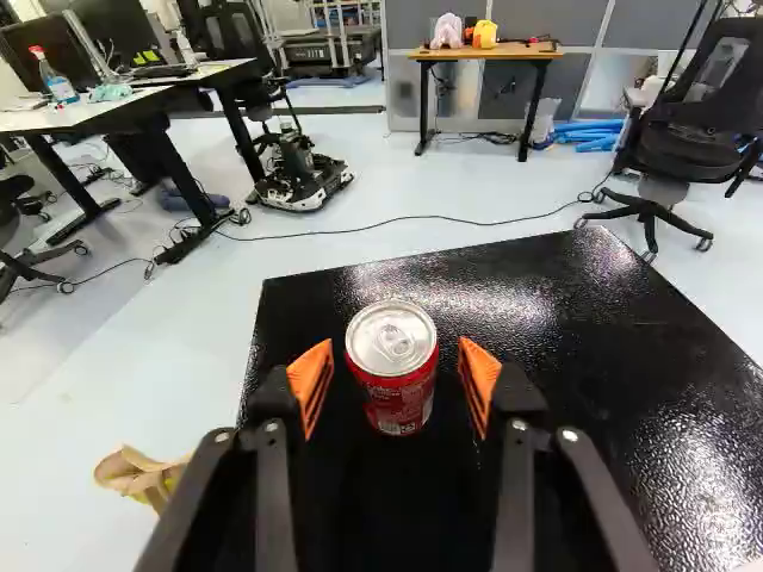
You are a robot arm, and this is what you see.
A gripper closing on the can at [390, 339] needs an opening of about 5.2 centimetres.
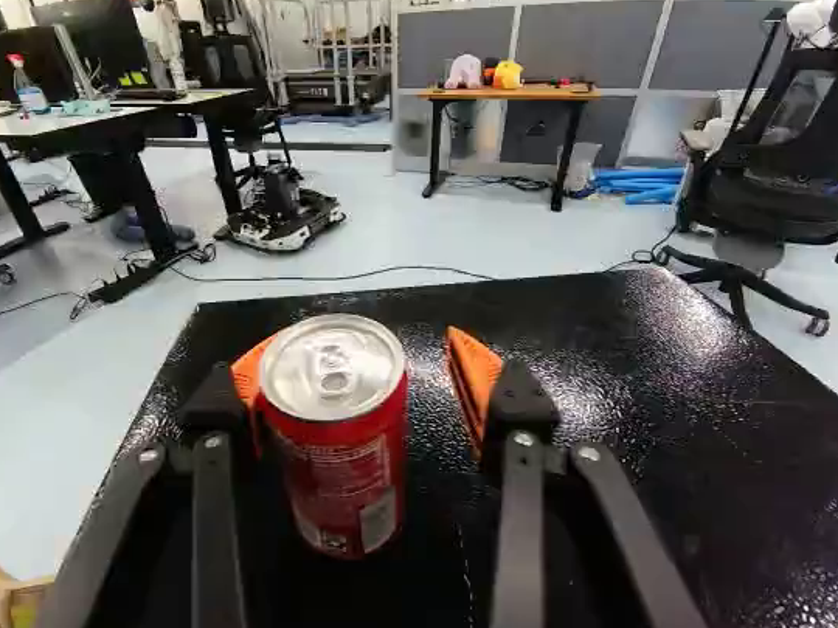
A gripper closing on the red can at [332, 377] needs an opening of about 5.3 centimetres.
